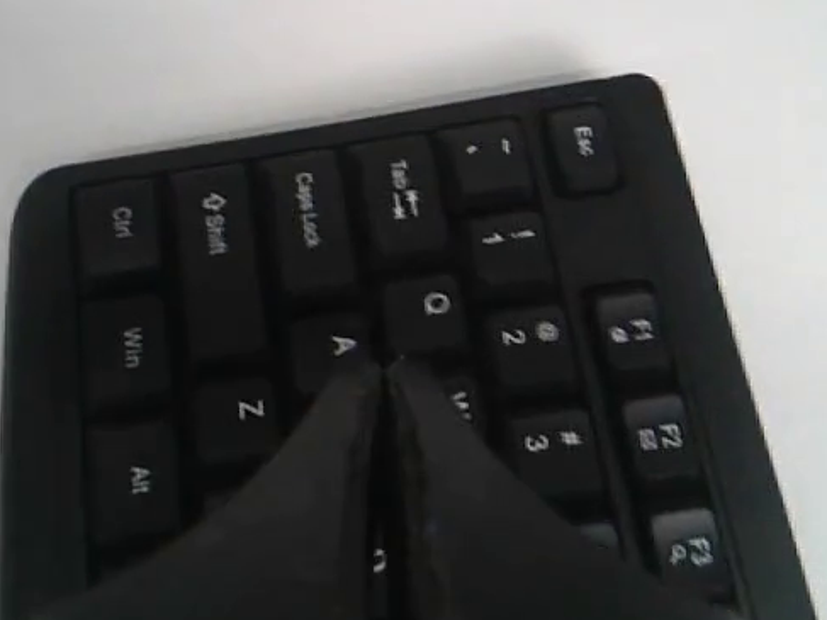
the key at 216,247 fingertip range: 6.3 centimetres
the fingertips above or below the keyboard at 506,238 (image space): below
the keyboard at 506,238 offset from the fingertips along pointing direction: 5.1 centimetres
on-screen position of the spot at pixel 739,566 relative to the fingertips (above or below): below
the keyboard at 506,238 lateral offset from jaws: right: 2.5 centimetres
